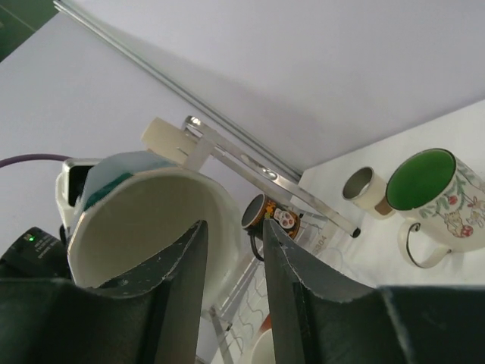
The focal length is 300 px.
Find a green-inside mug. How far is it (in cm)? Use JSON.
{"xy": [450, 208], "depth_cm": 35.5}
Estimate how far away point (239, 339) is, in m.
0.713
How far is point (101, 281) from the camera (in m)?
0.145
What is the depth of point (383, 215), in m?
0.557
